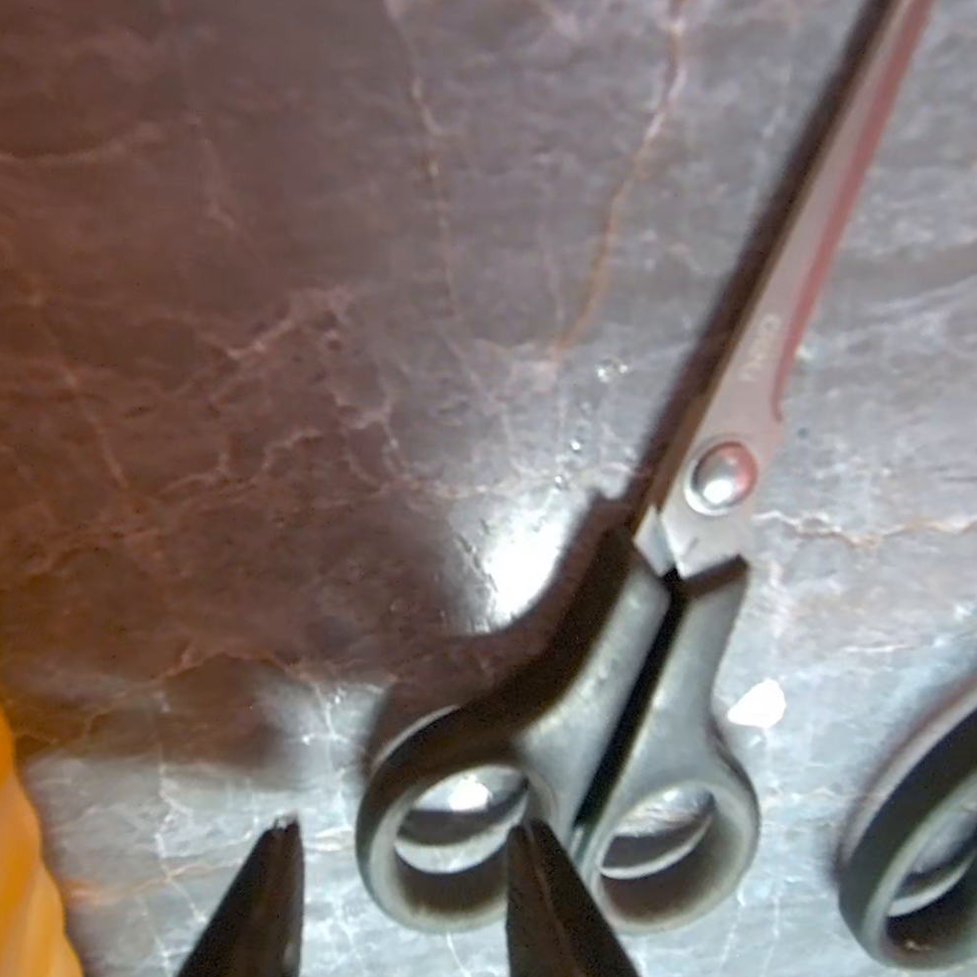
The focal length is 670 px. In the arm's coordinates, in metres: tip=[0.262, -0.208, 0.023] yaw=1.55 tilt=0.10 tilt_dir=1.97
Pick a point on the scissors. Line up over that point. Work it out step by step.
Scissors: at (600, 724)
Where the gripper would land: (402, 827)
Gap right in the picture ≈ 0.029 m
Gap up in the picture ≈ 0.017 m
Picture right, in the arm's axes = (cos(yaw), sin(yaw)) = (cos(1.55), sin(1.55)) = (0.021, 1.000)
Picture up, in the arm's axes = (-sin(yaw), cos(yaw)) = (-1.000, 0.021)
Move = gap right × picture right + gap up × picture up = 0.029 × (0.021, 1.000) + 0.017 × (-1.000, 0.021) = (-0.016, 0.029) m
Goal = tip + move = (0.262, -0.208) + (-0.016, 0.029) = (0.246, -0.179) m
Length of the move = √((-0.016)² + 0.029²) = 0.033 m
Lined up before moving (within 0.02 m)? 0.033 ≥ 0.02, so no
